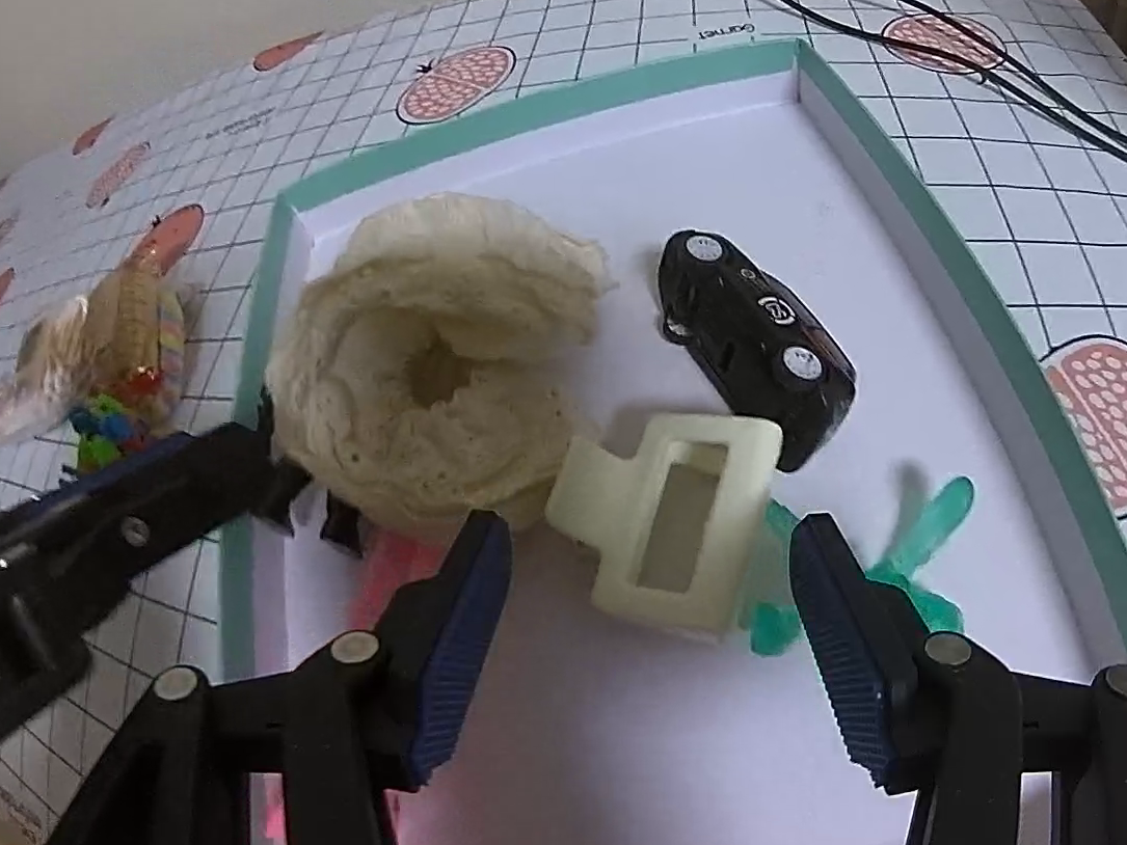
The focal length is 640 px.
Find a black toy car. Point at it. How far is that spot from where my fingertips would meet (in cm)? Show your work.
Where the fingertips would meet: at (648, 533), depth: about 12.9 cm
Black toy car: at (762, 349), depth: about 15.8 cm
Forward = object depth - fingertip depth = 15.8 - 12.9 = 2.9 cm
Right of the fingertips: about 2.9 cm
Down from the fingertips: about -3.9 cm
Straight-line distance = sqrt(forward^2 + right^2 + down^2) = sqrt(2.9^2 + 2.9^2 + (-3.9)^2) = 5.7 cm
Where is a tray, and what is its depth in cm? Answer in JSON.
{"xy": [641, 798], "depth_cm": 13.0}
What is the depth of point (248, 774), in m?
0.061
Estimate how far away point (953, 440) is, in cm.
16.8
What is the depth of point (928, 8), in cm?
27.5
